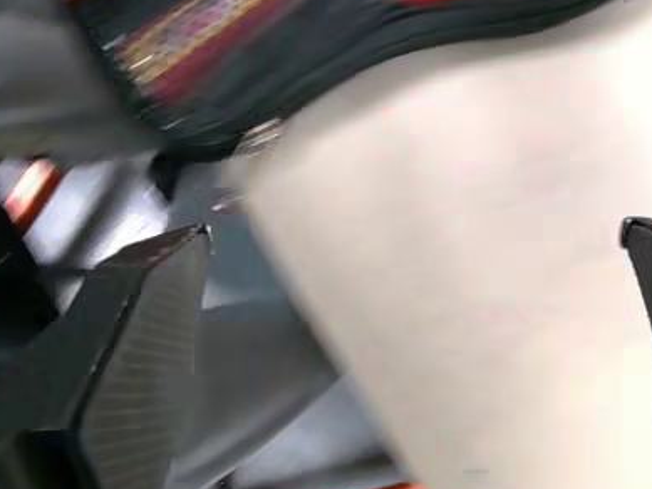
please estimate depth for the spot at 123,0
0.233 meters
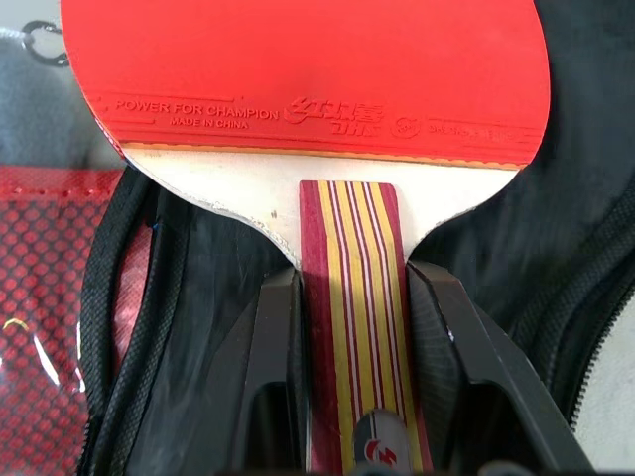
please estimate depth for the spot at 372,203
0.095 meters
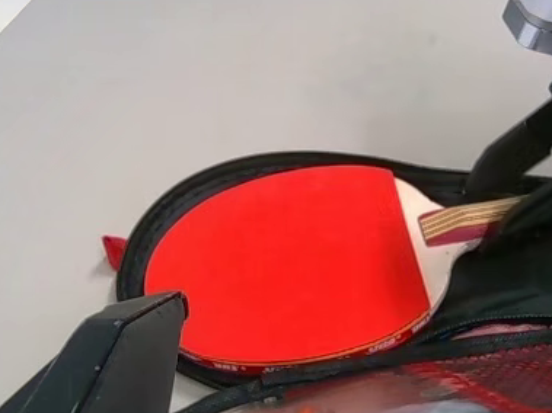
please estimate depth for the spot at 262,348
0.257 meters
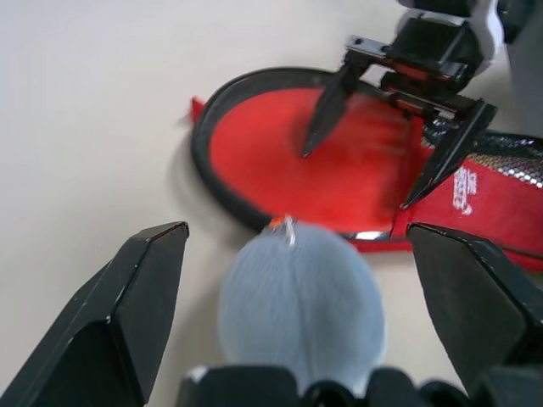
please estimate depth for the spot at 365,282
0.135 meters
